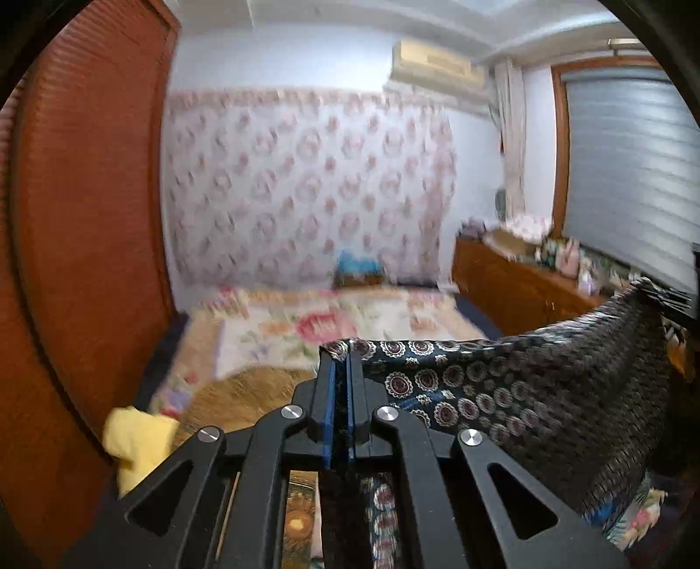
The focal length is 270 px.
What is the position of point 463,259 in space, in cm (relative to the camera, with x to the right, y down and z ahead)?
(100.6, -29.7, 208.6)

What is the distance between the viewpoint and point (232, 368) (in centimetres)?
82.0

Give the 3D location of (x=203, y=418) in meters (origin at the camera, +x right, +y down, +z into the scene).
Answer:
(-0.178, 0.157, 0.287)

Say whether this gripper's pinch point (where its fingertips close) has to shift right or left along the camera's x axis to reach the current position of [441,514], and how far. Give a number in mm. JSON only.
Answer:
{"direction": "right", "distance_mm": 20}

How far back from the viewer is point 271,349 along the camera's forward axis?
94.1 cm

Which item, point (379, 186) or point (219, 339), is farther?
point (379, 186)

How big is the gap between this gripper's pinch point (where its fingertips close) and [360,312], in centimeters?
114.2

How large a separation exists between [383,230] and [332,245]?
16.07 inches

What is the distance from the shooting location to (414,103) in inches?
65.58

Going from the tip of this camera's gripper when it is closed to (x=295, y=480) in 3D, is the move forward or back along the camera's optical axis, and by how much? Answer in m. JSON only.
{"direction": "forward", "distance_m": 0.100}

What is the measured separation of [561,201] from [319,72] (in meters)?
2.010

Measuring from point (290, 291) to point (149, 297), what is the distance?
755 millimetres

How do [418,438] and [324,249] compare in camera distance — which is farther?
[324,249]

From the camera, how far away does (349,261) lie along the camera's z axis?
2030 mm

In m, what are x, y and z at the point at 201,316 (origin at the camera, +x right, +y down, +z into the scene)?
(-0.625, 0.094, 1.081)

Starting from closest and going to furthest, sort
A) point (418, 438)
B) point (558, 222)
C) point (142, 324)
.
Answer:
1. point (418, 438)
2. point (142, 324)
3. point (558, 222)

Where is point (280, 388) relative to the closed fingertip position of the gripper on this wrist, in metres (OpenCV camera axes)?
(-0.084, 0.091, 0.214)

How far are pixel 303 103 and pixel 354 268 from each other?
4.258ft

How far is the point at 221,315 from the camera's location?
3.651ft

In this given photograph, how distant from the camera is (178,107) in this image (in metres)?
1.368

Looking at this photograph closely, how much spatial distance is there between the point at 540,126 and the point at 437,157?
96.4 cm

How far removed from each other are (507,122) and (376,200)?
1348 mm

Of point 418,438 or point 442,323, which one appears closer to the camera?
point 418,438

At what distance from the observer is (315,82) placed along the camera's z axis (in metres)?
1.510

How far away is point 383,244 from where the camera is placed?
2073 millimetres

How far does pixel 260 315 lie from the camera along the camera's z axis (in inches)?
45.93

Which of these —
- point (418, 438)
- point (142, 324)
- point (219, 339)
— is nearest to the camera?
point (418, 438)
